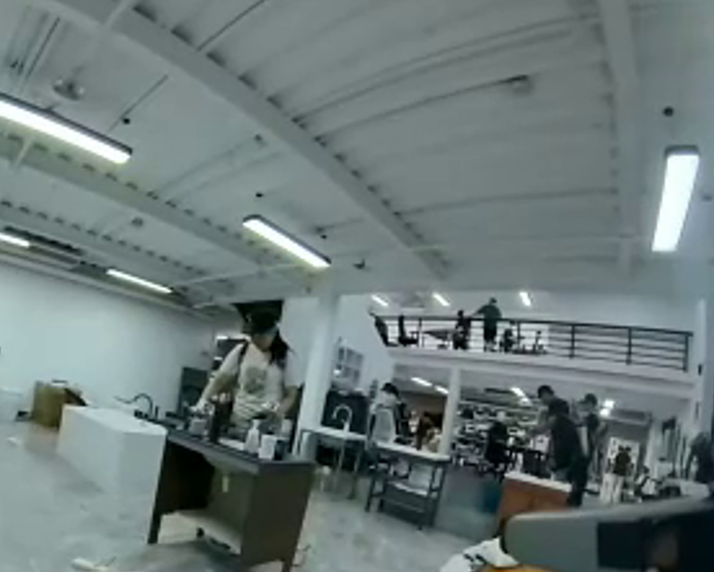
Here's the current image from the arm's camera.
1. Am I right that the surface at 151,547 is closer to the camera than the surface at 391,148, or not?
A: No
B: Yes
B
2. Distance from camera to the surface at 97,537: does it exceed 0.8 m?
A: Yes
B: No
A
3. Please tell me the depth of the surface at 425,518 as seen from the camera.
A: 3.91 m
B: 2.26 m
A
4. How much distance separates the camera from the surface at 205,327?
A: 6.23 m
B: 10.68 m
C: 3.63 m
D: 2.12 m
A
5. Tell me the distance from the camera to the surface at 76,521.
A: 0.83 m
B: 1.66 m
B
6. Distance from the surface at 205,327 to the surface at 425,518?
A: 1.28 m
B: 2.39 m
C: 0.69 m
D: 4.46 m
D
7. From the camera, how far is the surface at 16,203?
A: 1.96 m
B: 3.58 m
B
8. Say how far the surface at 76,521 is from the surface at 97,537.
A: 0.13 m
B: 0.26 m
B
